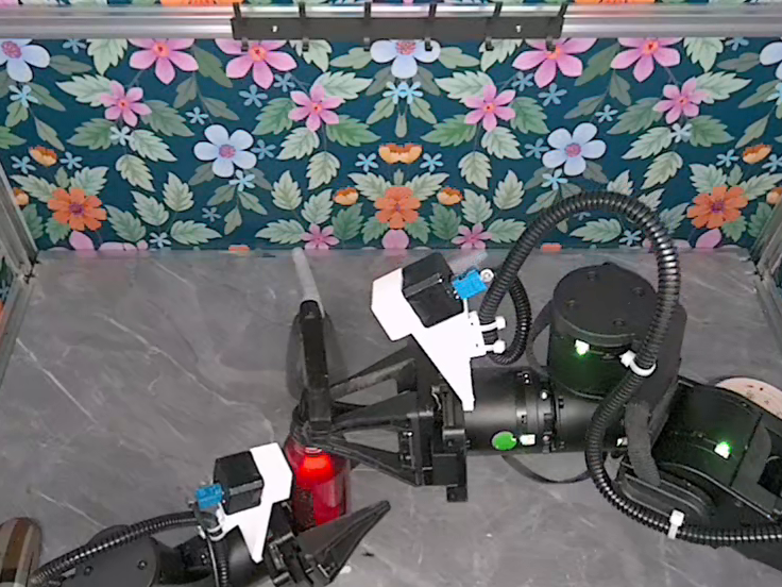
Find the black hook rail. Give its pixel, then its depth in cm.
(301, 29), 93.0 cm
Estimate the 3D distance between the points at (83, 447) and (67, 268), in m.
0.341
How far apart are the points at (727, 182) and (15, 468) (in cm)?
108.3
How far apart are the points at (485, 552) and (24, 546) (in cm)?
53.5
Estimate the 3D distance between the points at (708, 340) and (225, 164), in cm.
74.8
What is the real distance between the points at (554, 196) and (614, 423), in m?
0.778
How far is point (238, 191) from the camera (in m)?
1.178
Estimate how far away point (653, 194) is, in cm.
118.9
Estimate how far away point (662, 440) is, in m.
0.463
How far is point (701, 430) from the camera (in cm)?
44.9
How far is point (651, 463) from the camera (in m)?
0.451
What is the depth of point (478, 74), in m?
1.032
